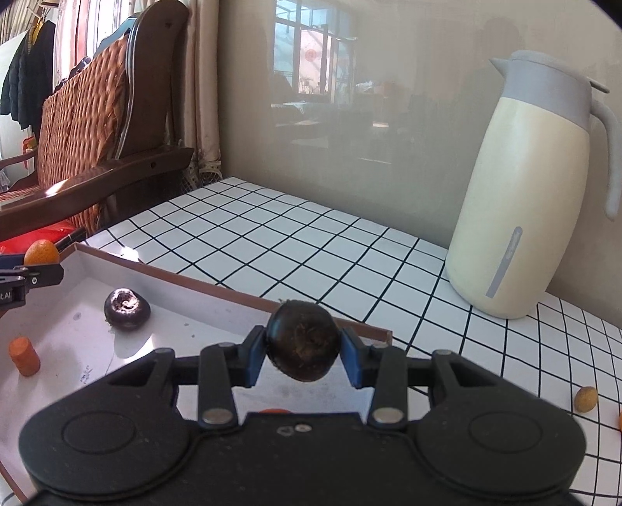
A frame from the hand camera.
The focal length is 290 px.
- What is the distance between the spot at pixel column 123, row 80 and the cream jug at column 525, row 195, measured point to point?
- about 64.3 centimetres
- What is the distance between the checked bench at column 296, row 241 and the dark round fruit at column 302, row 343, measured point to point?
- about 24.6 centimetres
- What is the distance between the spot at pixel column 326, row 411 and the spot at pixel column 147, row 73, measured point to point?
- about 59.5 centimetres
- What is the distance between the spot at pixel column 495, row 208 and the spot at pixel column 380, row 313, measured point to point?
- about 14.9 centimetres
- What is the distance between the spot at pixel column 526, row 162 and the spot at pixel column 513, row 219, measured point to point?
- about 5.4 centimetres
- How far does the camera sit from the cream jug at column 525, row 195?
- about 19.4 centimetres
